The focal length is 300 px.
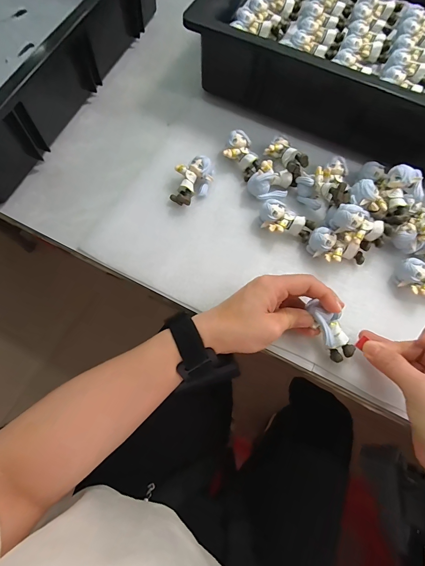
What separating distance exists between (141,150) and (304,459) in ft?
1.66

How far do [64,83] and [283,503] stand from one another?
0.64m

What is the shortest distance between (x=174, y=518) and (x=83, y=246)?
29.3cm

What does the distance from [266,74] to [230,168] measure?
122mm

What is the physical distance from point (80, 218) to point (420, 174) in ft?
1.25

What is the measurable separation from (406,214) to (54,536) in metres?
0.41

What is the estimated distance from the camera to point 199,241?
1.127ft

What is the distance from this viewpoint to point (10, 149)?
12.35 inches

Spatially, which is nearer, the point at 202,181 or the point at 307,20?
the point at 202,181

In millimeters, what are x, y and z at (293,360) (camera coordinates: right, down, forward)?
(82, 79, 303)

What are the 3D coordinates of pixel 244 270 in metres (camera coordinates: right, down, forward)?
(0.035, -0.014, 0.331)

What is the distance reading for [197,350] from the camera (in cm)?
25.9

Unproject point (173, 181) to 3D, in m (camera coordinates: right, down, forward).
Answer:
(-0.048, -0.125, 0.368)

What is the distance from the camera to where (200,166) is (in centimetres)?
34.6

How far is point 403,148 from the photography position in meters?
0.39

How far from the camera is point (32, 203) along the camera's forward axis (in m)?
0.35

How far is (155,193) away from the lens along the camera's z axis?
36.3 centimetres

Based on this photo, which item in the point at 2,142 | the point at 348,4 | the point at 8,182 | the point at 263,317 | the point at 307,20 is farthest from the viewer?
the point at 348,4

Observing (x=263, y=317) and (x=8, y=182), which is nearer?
(x=263, y=317)

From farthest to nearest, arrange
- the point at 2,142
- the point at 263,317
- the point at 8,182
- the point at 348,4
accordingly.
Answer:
the point at 348,4
the point at 8,182
the point at 2,142
the point at 263,317

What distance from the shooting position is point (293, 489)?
439mm

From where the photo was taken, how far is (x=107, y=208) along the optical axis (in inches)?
13.92

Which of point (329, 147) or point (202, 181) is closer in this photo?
point (202, 181)
